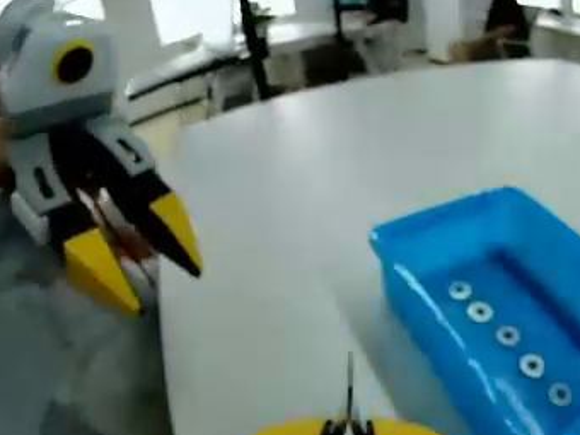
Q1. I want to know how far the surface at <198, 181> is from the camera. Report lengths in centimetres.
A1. 46.8 cm

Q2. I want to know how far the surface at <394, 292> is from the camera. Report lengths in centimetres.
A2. 21.7 cm

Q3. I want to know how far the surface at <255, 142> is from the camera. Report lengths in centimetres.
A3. 54.5 cm

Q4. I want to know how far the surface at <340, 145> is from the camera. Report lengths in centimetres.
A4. 47.2 cm

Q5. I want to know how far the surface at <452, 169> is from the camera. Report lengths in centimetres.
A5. 37.0 cm

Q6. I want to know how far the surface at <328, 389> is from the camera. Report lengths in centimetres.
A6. 19.3 cm

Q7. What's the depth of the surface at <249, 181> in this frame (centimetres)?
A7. 43.3 cm

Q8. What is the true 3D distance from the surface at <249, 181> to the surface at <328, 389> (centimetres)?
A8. 28.8 cm

